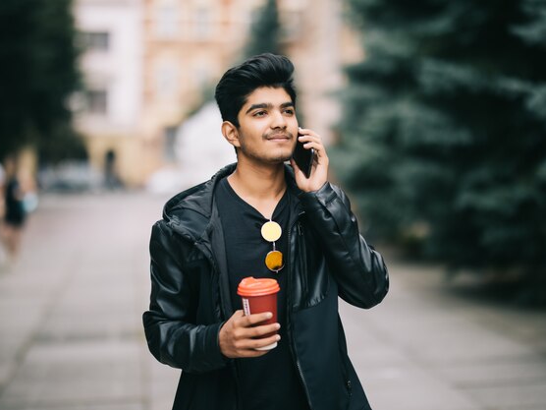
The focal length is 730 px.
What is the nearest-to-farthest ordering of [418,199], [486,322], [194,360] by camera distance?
[194,360]
[486,322]
[418,199]

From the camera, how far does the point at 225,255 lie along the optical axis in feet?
7.71

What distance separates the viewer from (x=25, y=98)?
24659 millimetres

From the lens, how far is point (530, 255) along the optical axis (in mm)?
8527

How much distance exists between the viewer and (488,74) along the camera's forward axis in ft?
28.7

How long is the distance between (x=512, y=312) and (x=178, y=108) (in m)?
48.4

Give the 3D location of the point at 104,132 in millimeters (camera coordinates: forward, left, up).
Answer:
(55302, 12700, 5480)

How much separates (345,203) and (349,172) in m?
10.9

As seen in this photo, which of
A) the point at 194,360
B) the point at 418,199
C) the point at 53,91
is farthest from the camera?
the point at 53,91

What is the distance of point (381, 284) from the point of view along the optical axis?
8.01 ft

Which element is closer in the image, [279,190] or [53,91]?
[279,190]

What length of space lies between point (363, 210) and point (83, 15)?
46821 mm

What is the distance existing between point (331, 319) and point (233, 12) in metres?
55.2

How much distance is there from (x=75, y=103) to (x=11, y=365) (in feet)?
98.7

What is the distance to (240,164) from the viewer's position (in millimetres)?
2506

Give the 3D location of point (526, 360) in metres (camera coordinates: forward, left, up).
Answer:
(6.57, -2.28, -1.39)

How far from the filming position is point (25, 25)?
20.4 metres

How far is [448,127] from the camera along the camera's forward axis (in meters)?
8.96

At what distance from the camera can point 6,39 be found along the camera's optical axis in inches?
794

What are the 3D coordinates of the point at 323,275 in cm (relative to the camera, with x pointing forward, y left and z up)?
(246, -17, -24)

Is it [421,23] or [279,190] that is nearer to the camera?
[279,190]

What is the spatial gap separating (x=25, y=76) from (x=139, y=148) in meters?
33.6
